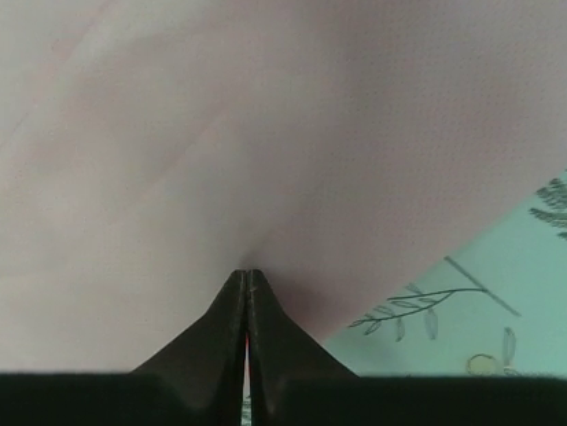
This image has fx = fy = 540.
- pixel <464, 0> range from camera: 11 centimeters
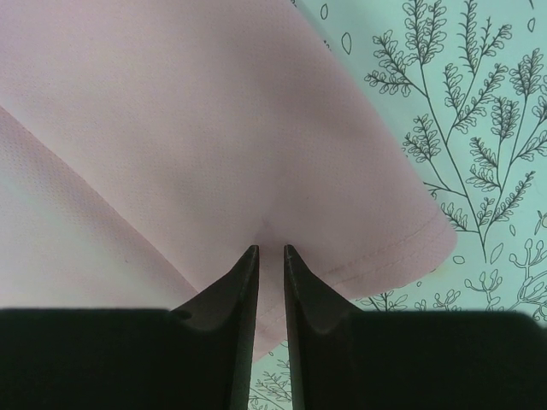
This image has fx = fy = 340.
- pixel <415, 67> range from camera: 12 centimeters
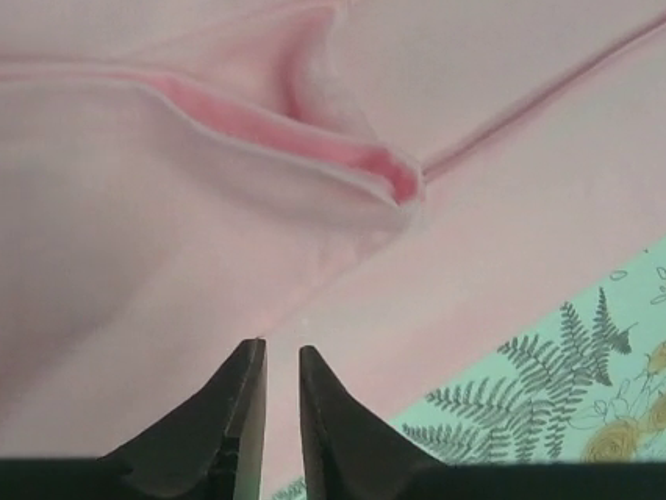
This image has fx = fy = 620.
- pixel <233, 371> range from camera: 12 centimeters
